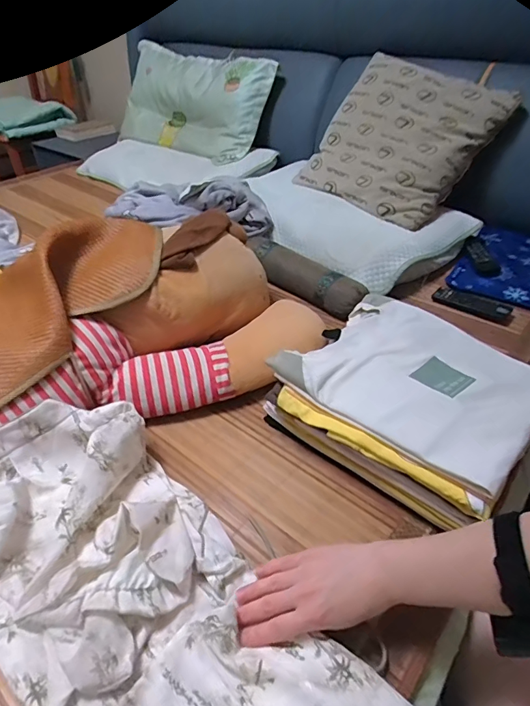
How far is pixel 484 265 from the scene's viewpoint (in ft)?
3.47

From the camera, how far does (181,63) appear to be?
171.3 centimetres

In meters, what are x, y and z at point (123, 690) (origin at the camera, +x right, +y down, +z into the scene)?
(-0.132, 0.315, 0.400)

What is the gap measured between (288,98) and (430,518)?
1.54 metres

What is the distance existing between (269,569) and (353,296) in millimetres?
574

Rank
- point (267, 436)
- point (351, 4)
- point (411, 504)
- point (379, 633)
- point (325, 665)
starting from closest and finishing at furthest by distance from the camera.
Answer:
point (325, 665)
point (379, 633)
point (411, 504)
point (267, 436)
point (351, 4)

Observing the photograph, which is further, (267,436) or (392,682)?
(267,436)

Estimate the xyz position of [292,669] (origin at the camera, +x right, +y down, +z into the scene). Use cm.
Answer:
(2.4, 28.7, 38.9)

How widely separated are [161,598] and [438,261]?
0.92 m

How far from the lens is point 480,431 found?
492mm

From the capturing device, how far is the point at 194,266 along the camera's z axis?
75.4 centimetres

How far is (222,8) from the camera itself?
5.531 feet

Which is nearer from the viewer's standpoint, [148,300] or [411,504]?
[411,504]

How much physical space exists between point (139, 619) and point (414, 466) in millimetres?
337

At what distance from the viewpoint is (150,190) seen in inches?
47.29

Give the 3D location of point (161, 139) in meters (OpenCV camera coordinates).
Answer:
(-0.409, -0.845, 1.724)

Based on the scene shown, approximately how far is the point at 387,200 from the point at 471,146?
0.22 m

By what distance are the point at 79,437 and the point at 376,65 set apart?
133.2cm

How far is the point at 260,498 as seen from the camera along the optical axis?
56.5cm

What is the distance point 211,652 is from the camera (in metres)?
0.40

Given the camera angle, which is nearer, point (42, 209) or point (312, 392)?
point (312, 392)

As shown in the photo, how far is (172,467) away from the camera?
2.004 feet

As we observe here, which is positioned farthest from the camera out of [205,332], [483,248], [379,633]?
[483,248]
